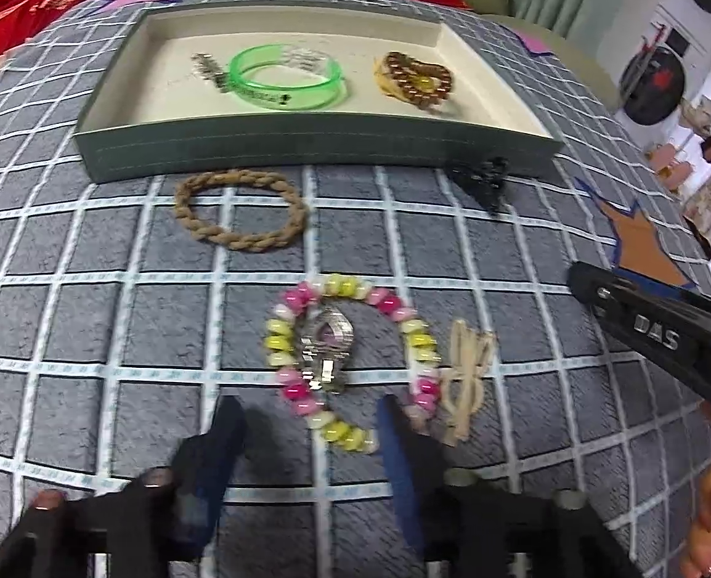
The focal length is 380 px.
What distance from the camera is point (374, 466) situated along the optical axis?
0.403 ft

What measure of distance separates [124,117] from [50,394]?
172 millimetres

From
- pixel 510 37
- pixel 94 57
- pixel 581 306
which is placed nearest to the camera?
pixel 581 306

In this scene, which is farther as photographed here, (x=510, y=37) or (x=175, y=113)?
(x=510, y=37)

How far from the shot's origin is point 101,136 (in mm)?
139

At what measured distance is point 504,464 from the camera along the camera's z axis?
0.435 feet

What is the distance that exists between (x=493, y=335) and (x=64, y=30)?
1.734 feet

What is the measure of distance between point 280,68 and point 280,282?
18.5 cm

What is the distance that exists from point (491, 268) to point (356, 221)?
72 mm

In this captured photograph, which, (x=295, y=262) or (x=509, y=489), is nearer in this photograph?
(x=509, y=489)

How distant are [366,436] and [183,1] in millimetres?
494

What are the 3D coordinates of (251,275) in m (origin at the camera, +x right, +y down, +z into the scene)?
(-0.043, -0.006, 0.152)

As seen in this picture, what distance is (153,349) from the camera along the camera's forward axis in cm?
12.7

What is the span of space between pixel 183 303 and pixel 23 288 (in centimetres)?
8.4

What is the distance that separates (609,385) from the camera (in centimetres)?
16.3

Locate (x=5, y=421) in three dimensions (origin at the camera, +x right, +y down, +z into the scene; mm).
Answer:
(-135, 51, 94)

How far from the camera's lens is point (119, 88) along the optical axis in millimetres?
189

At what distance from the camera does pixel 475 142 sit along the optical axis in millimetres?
200

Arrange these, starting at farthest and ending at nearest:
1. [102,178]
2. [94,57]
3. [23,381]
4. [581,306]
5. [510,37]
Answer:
[510,37] > [94,57] > [581,306] > [102,178] > [23,381]

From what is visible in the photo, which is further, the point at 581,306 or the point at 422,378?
the point at 581,306

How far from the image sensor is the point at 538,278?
18.7cm

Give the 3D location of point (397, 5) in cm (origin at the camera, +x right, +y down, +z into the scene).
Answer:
(7.0, -38.6, 41.3)

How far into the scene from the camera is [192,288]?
144mm
